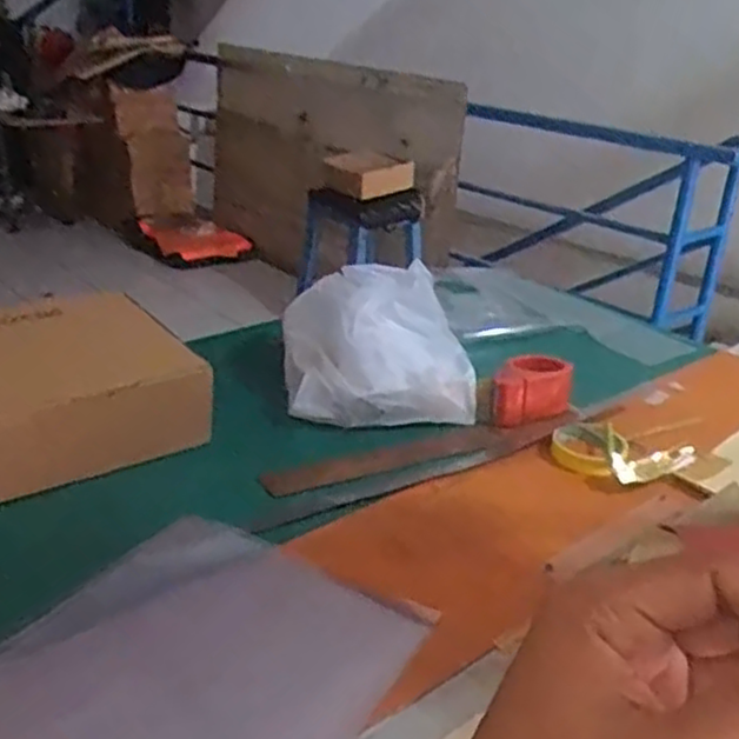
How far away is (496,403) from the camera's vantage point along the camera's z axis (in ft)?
3.543

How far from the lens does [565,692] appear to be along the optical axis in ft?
0.778

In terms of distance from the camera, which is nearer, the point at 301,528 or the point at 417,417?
the point at 301,528

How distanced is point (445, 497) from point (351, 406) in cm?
19.2

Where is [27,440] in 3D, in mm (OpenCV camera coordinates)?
(-353, 73, 880)

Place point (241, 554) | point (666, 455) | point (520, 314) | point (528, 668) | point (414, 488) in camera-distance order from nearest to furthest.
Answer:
point (528, 668)
point (241, 554)
point (414, 488)
point (666, 455)
point (520, 314)

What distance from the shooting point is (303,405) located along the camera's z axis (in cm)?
105.1

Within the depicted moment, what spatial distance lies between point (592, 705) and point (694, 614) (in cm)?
4.1

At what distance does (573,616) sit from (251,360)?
1.075 metres

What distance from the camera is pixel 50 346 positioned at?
41.00 inches

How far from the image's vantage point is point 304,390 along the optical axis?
105.1 centimetres

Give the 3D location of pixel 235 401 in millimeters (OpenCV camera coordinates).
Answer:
(-198, 48, 1258)

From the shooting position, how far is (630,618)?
245 millimetres

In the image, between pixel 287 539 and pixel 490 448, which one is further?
pixel 490 448

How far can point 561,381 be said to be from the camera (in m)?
1.146

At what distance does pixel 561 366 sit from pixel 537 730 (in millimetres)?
948

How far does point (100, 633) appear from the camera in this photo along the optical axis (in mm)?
732

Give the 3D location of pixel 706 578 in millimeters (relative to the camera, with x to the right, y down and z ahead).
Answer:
(97, 60, 243)

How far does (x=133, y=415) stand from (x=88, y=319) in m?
0.214

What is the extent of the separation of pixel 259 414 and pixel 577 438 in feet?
1.468

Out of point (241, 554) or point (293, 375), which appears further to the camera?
point (293, 375)

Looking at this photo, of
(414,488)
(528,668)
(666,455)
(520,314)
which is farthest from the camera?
(520,314)

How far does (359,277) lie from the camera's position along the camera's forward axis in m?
1.240
